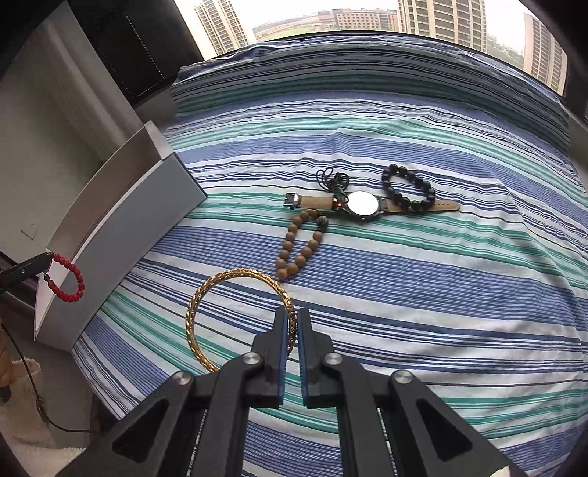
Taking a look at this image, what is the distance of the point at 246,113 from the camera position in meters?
0.445

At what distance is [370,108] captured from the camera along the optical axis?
34.6 centimetres

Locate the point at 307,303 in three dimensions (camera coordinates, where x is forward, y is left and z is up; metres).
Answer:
(0.219, -0.016, -0.051)

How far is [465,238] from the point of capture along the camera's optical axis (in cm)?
20.0

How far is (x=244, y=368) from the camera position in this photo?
0.069m

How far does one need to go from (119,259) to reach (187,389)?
1.080 ft

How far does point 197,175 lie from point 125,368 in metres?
0.349

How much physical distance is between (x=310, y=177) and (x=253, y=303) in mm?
181

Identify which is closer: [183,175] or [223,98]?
[183,175]

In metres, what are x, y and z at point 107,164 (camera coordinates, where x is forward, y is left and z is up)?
(0.382, 0.450, 0.217)

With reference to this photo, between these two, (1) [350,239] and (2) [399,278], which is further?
(1) [350,239]

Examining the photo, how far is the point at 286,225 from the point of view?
0.881 ft

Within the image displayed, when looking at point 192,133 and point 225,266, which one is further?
point 192,133

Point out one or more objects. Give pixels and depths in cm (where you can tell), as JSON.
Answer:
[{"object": "small dark corded charm", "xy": [333, 179], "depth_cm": 26.5}, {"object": "striped bedspread", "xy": [404, 279], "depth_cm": 20.4}, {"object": "red bead bracelet", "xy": [69, 275]}, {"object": "gold bangle", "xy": [228, 315]}]

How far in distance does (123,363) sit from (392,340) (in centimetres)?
35.3

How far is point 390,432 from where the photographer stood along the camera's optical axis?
49 millimetres

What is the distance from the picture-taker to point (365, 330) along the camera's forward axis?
0.192 metres

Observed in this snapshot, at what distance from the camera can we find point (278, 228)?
0.270 m
